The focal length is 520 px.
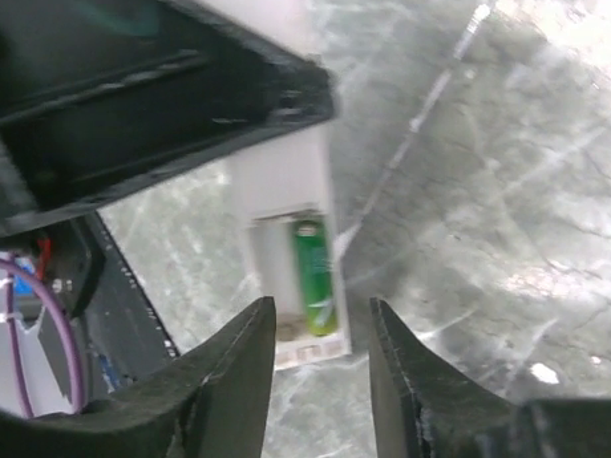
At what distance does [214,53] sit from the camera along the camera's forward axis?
5.05 inches

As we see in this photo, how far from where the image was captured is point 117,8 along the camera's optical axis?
0.120 m

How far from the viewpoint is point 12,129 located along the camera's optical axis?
4.56 inches

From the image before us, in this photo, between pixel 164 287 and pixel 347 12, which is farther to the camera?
pixel 164 287

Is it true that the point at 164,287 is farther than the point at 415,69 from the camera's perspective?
Yes

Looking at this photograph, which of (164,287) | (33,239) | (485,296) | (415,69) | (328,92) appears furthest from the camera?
(33,239)

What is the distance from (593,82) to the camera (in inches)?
5.58

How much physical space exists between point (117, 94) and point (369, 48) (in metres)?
0.107

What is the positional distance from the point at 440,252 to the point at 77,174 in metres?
0.112

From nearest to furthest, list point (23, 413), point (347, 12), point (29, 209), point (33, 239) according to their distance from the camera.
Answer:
1. point (29, 209)
2. point (347, 12)
3. point (33, 239)
4. point (23, 413)

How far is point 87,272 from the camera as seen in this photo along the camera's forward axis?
34.6 centimetres

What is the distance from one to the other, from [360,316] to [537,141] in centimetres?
8.9

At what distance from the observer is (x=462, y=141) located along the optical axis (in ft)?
0.558

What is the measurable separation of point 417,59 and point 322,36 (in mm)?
51

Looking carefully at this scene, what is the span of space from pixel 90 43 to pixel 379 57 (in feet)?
0.358

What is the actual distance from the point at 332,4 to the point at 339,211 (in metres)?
0.085

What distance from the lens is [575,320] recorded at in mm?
141

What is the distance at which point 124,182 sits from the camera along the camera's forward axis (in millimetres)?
127

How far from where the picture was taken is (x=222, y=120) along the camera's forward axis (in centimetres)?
13.5

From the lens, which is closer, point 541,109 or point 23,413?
point 541,109

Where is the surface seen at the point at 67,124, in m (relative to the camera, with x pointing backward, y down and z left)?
(-0.126, -0.024, 0.055)

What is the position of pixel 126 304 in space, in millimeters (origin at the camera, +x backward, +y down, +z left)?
(-325, 46, 109)

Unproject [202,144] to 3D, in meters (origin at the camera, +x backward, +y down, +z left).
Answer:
(-0.135, -0.021, 0.026)
